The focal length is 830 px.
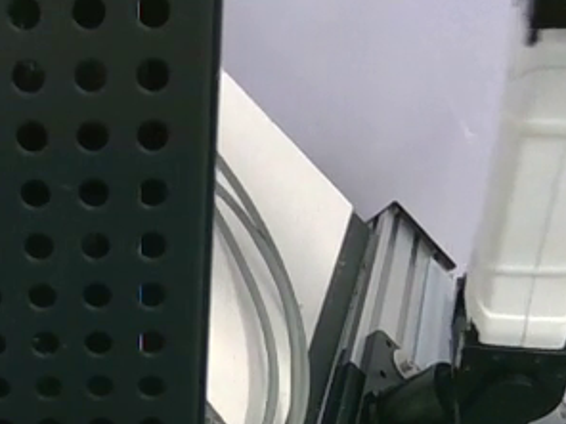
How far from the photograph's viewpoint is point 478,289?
0.49 m

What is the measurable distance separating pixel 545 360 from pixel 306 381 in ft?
0.48

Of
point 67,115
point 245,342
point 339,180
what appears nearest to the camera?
point 67,115

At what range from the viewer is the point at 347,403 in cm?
58.4

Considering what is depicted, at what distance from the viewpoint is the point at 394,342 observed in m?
0.70

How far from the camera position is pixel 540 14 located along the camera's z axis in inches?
15.19

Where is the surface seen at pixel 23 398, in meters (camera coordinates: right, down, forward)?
(-0.027, 0.020, 0.084)

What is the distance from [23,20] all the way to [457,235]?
82.0 centimetres

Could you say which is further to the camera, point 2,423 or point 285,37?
point 285,37

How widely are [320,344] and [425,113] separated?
28.6cm

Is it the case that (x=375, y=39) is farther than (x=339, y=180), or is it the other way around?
(x=339, y=180)

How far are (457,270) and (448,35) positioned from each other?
0.24 m

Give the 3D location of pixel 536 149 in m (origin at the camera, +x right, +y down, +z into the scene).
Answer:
(0.118, -0.028, 0.433)

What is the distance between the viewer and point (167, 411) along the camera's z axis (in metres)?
0.09

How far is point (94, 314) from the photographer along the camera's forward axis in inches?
3.24

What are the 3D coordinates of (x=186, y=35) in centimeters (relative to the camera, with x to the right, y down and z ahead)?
(-0.9, -1.6, 7.5)

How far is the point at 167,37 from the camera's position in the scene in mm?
75

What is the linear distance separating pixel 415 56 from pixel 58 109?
738 mm

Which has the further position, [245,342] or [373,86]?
[373,86]

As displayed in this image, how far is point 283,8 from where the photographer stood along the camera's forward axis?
2.593 ft

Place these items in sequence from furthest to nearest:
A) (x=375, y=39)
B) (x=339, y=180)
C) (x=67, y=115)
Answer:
1. (x=339, y=180)
2. (x=375, y=39)
3. (x=67, y=115)

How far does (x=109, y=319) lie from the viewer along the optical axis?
3.25 inches

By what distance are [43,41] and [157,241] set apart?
0.073 feet
